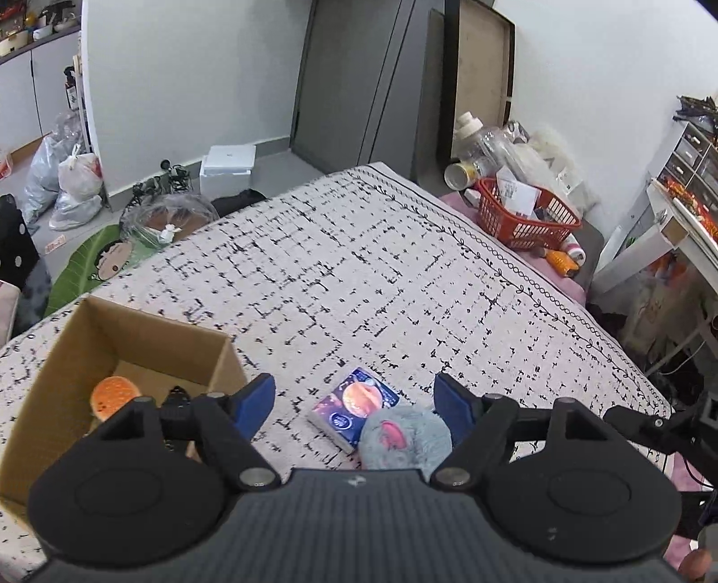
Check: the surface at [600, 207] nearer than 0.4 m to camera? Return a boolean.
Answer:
False
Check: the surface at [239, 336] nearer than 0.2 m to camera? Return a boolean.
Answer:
False
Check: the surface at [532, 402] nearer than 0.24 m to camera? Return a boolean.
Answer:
False
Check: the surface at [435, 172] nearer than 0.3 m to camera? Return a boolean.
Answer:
False
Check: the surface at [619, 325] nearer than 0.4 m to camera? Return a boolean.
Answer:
False
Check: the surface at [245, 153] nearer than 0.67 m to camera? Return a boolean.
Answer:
False
